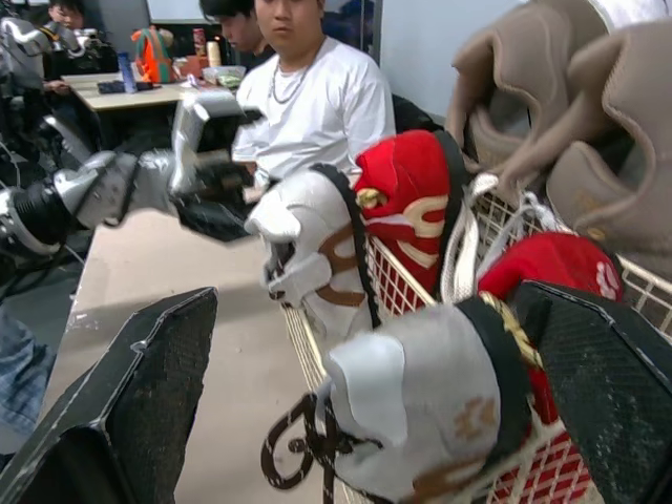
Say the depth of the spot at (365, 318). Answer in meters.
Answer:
roughly 0.281 m
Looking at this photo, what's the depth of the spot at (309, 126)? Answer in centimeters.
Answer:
roughly 101.3 cm
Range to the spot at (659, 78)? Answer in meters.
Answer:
roughly 0.150 m
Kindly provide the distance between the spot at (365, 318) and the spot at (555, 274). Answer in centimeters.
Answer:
roughly 14.1 cm
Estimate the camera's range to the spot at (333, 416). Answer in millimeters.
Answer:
roughly 144 mm
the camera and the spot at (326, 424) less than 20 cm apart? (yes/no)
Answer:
yes
